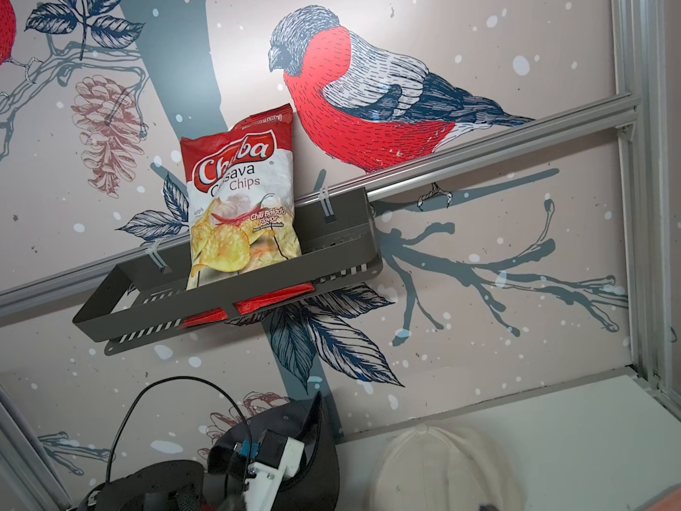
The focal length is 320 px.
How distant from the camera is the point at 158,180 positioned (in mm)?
556

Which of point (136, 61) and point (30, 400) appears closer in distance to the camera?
point (136, 61)

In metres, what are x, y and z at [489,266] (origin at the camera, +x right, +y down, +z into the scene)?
(0.269, 0.018, 0.559)

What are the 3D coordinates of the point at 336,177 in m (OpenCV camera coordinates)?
(-0.004, -0.120, 0.534)

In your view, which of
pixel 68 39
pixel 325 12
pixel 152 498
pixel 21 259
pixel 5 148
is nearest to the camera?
pixel 152 498

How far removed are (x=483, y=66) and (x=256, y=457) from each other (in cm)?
55.9

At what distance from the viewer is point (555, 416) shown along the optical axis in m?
0.498

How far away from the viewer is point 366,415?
642mm

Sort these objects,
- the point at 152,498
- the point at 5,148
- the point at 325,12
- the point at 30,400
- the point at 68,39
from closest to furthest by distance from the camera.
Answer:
the point at 152,498
the point at 325,12
the point at 68,39
the point at 5,148
the point at 30,400

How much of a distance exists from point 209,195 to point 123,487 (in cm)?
32.9

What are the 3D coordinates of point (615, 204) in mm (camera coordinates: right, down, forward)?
(463, -80, 505)

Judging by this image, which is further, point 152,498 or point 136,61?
point 136,61

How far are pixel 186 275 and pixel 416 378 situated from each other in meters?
0.452

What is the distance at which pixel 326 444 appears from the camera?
516 mm

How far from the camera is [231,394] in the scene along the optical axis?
66.3cm

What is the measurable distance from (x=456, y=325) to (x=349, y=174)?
1.073ft

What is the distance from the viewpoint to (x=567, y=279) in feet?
1.808

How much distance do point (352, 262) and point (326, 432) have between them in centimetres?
30.1

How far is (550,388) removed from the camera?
559 mm

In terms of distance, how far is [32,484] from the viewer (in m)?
0.708

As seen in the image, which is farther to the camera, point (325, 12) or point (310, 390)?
point (310, 390)

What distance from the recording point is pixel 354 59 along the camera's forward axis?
479mm

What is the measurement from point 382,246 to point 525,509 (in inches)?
15.75
